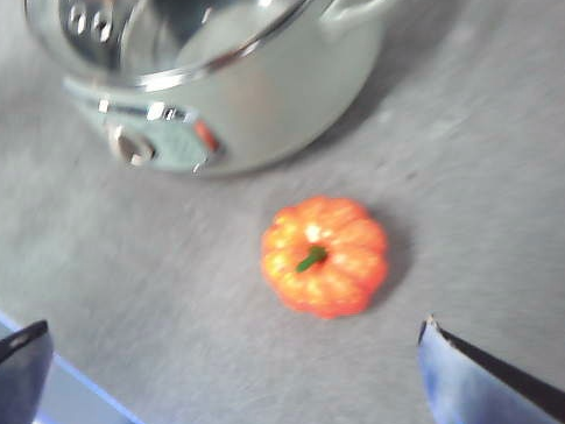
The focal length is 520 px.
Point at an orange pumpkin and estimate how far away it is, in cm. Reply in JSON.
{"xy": [323, 244], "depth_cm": 33.1}
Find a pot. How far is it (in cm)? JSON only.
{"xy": [209, 63], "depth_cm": 30.1}
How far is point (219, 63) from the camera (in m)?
0.299
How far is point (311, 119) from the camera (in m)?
0.367
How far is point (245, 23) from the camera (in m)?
0.462
